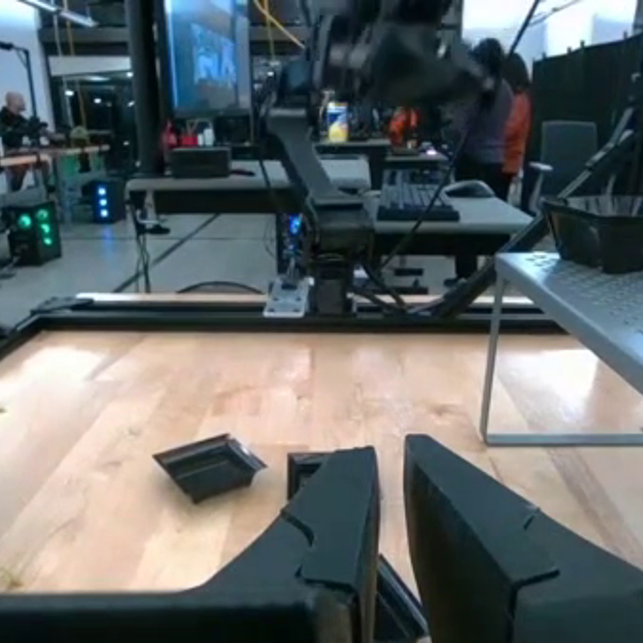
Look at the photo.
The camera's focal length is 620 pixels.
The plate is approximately 5.7 cm in width.
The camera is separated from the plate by 45.5 cm.
